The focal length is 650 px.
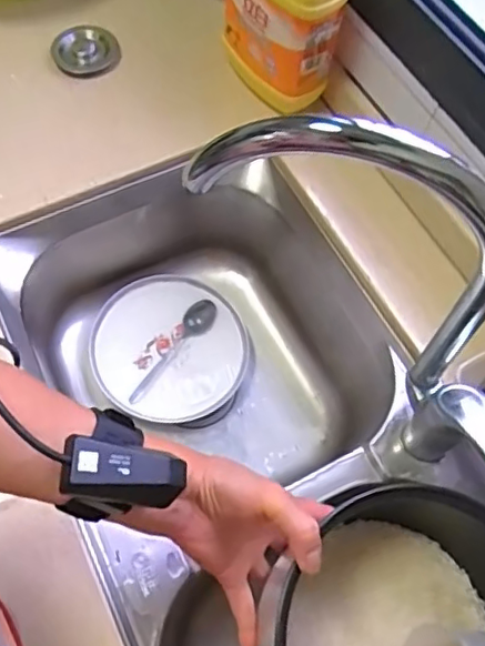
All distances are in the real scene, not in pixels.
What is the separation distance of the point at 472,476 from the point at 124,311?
0.46 m

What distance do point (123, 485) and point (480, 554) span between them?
0.29 metres

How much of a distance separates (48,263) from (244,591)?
1.474 feet

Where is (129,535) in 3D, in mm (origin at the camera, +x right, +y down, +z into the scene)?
(-106, 194, 591)

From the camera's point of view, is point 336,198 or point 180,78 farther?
point 180,78

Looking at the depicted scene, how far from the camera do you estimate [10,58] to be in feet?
2.98

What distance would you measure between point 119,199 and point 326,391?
1.208ft

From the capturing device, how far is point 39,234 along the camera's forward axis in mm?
729

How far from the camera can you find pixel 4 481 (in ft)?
1.25

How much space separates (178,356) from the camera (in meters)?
0.85

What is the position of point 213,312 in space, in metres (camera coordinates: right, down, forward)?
(-0.042, -0.015, 0.868)

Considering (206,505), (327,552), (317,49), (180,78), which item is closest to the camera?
(206,505)

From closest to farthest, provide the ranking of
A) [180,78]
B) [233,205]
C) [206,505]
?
1. [206,505]
2. [233,205]
3. [180,78]

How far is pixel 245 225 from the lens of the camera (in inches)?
32.68

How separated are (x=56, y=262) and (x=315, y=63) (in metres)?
0.38

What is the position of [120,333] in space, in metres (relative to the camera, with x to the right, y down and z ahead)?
(-0.164, 0.014, 0.842)

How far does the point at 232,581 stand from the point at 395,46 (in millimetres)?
561

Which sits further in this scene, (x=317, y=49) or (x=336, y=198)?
(x=336, y=198)

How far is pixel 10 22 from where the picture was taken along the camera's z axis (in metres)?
0.86

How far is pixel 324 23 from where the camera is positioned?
67.6cm

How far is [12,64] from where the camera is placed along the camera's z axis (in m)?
0.92

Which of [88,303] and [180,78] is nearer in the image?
[88,303]

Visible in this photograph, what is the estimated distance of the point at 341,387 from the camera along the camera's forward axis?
776 mm
